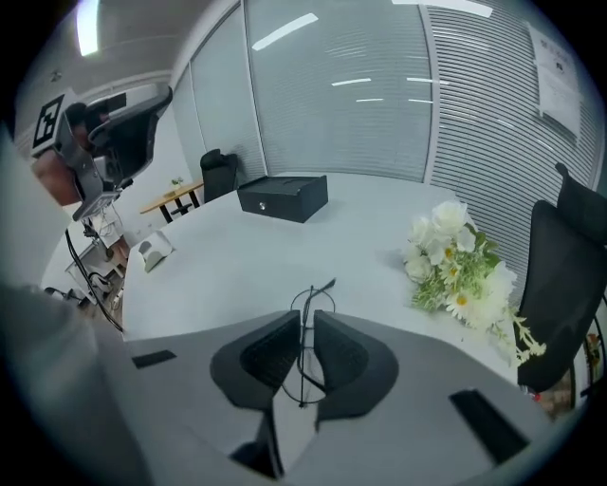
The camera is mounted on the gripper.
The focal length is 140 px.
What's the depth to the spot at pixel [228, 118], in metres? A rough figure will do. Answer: Its depth is about 0.98 m.
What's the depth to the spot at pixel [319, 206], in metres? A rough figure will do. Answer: Its depth is about 0.42 m.
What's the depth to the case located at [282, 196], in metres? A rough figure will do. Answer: Its depth is about 0.37 m.
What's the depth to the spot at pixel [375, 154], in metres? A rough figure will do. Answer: Its depth is about 0.63 m.
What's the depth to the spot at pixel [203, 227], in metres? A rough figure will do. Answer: Its depth is about 0.45 m.
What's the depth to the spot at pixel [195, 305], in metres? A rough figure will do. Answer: Its depth is about 0.21 m.
